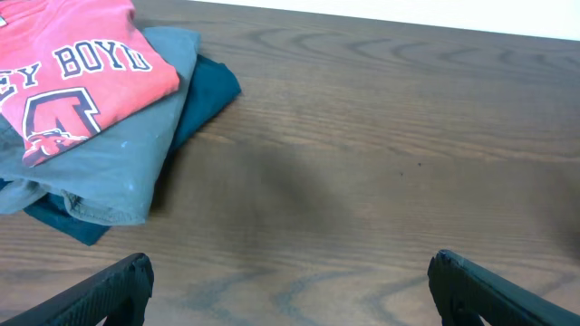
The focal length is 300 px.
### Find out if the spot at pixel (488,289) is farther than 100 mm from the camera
no

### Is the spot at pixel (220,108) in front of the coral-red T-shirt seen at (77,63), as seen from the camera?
no

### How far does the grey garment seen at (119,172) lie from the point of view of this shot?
302 mm

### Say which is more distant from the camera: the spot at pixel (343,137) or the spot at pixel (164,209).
the spot at pixel (343,137)

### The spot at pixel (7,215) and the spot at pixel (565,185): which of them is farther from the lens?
the spot at pixel (565,185)

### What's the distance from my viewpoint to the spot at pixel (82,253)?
347 mm

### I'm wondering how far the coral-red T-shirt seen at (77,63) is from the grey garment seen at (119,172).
122 mm

